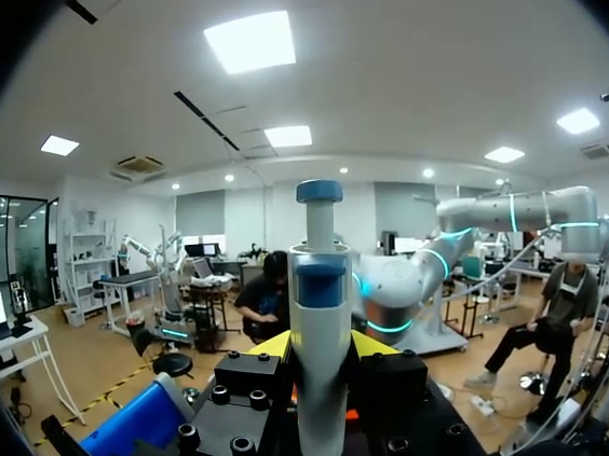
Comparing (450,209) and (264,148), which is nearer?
(450,209)

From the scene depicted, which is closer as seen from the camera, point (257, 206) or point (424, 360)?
point (424, 360)

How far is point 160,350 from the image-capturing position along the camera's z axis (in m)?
1.931

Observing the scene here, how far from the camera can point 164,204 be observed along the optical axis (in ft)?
17.856

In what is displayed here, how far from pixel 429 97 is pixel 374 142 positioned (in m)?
1.466

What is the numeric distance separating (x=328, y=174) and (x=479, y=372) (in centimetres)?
438.9

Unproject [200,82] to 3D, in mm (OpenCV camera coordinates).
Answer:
(-958, -1340, 1620)

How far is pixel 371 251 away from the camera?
5318mm

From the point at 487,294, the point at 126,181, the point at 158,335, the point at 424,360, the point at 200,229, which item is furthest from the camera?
the point at 200,229

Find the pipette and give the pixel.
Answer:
[320,301]

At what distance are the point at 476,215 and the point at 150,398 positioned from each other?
2.510 ft

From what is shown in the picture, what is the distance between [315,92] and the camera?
201.6cm

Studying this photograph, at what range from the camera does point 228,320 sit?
3141 mm

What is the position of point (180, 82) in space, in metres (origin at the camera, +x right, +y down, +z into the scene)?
(-1.126, -1.335, 1.538)

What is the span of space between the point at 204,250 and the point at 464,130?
5834 millimetres

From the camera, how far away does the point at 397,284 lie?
0.316 meters

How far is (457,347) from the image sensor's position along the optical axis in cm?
177.6

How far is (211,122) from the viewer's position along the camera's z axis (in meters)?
2.415
